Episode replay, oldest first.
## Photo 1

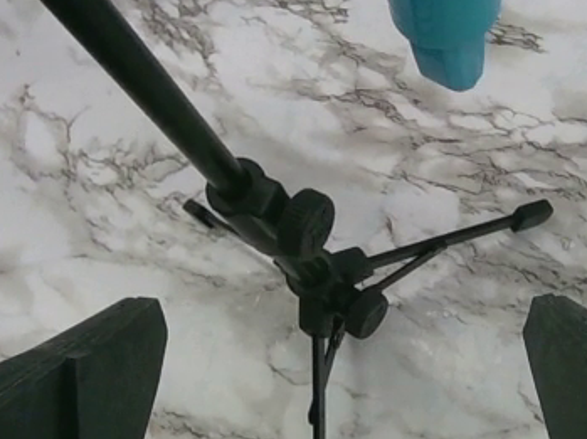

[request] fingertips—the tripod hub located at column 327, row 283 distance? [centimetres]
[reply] Right now, the tripod hub located at column 327, row 283 is 11.4 cm from the gripper tips.
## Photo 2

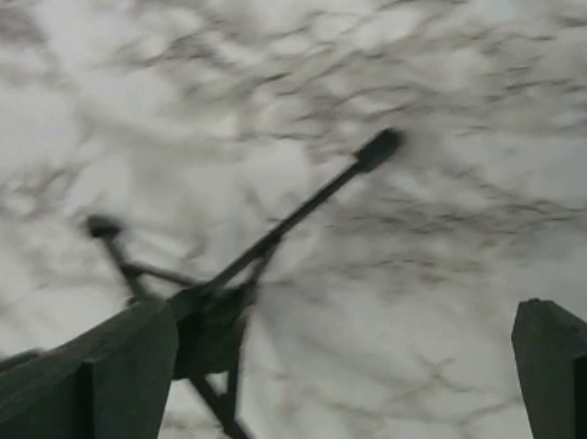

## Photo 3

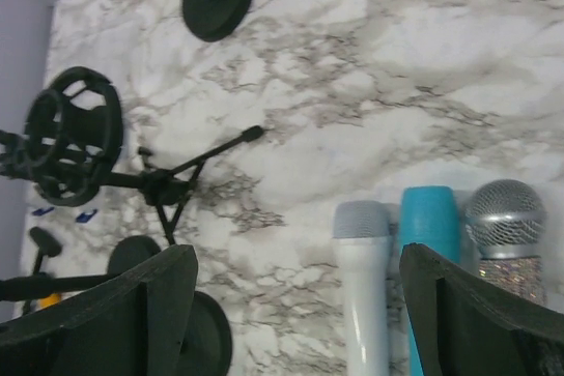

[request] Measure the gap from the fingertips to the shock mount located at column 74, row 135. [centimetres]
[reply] The Euclidean distance from the gripper fingertips to the shock mount located at column 74, row 135 is 18.6 cm.
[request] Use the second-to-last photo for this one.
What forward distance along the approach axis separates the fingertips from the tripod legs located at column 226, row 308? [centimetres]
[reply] The approach-axis offset between the TCP and the tripod legs located at column 226, row 308 is 8.2 cm.
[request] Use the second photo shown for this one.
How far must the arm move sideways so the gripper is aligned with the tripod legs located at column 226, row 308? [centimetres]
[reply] The side offset from the fingertips to the tripod legs located at column 226, row 308 works out to 5.8 cm left.
